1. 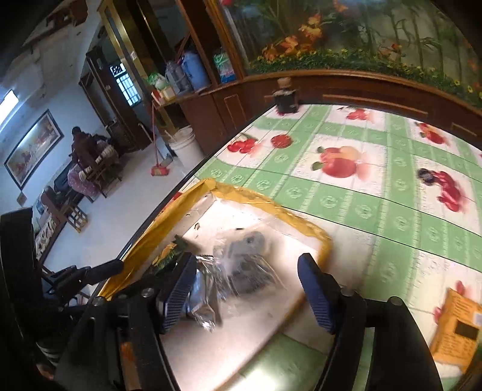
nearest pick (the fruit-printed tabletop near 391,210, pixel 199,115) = fruit-printed tabletop near 391,210
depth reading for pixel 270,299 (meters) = 0.17
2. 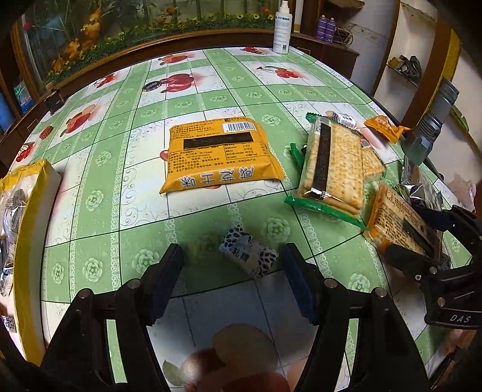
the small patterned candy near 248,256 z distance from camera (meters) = 0.11
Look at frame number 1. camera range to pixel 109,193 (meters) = 2.41
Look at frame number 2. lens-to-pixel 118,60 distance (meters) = 0.71
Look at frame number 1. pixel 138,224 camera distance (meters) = 1.61
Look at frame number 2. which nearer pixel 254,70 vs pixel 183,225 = pixel 183,225
